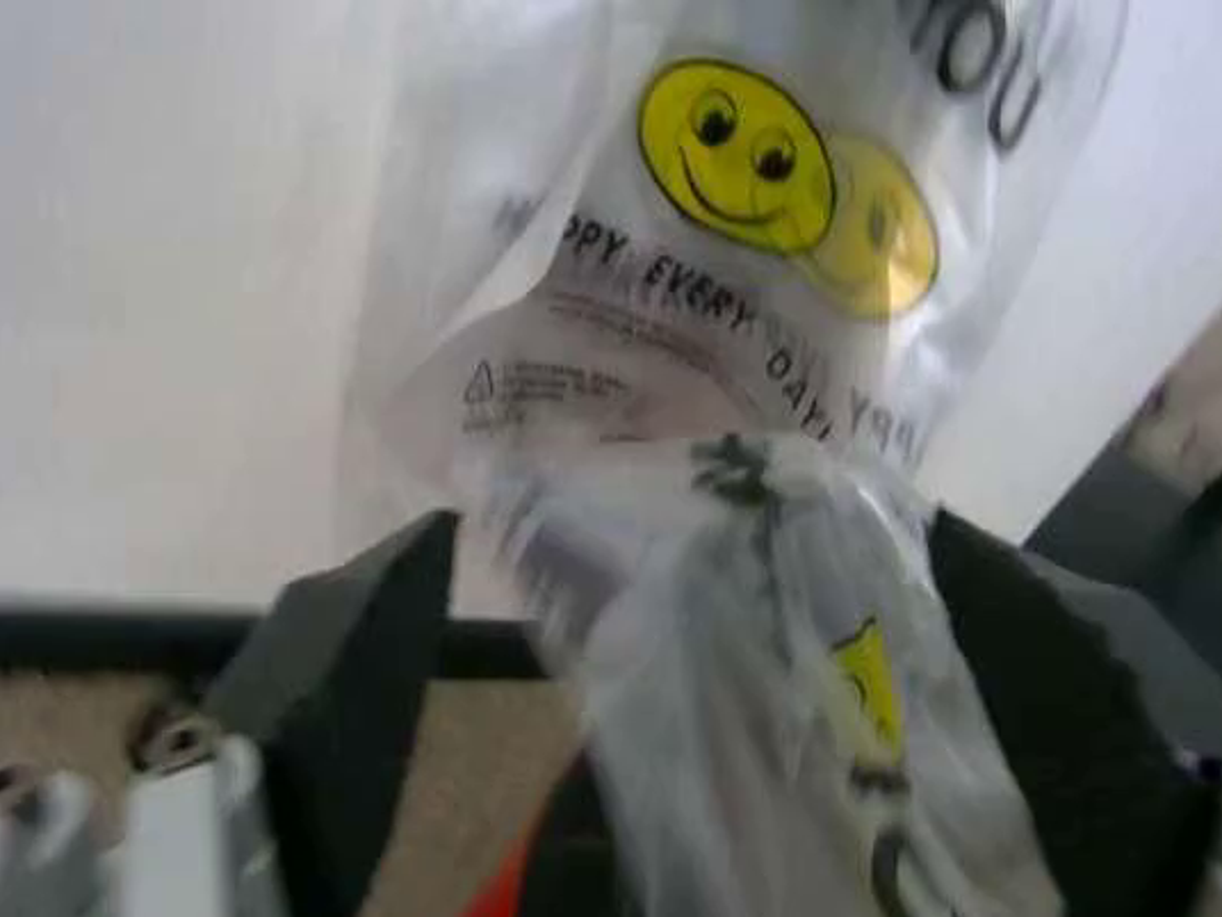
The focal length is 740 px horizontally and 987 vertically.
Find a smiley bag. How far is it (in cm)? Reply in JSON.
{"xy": [739, 215], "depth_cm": 37.3}
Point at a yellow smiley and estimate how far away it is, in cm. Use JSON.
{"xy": [735, 153], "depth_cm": 35.5}
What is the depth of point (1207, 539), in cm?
127.2
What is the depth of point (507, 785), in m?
0.56
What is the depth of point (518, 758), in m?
0.57
